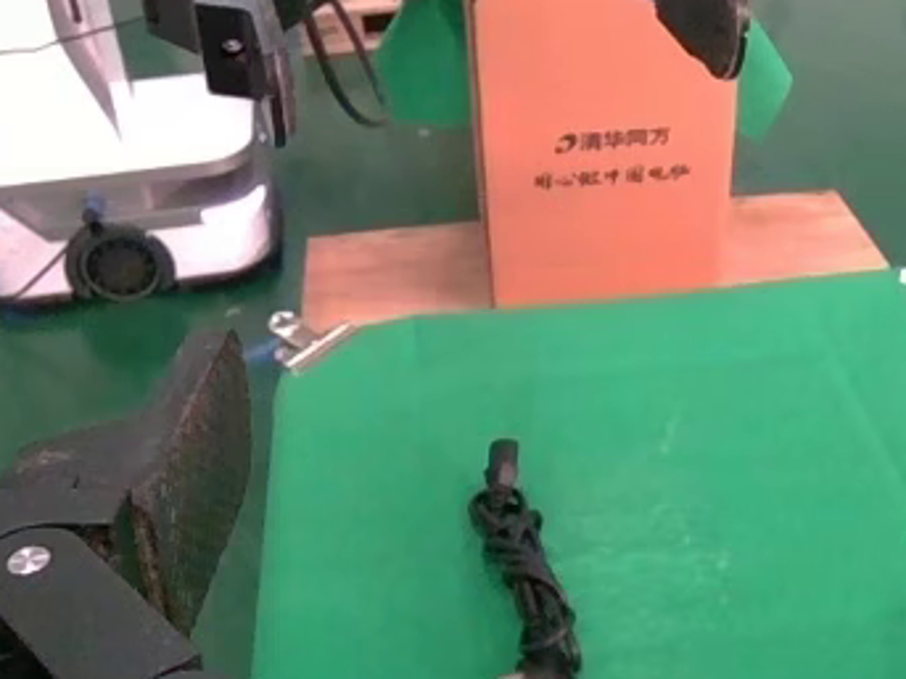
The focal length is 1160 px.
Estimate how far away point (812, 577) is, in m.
0.740
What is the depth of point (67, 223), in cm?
226.8
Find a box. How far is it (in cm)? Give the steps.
Position in the image: (600, 109)
Edges: (479, 139), (735, 125)
Apparent size = √((735 - 479)² + (139 - 125)²) = 256 px
Physical size ≈ 41.2 cm
Depth = focal length × physical size / apparent size = 1160 × 41.2 / 256 = 186.7 cm
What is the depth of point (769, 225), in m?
2.233
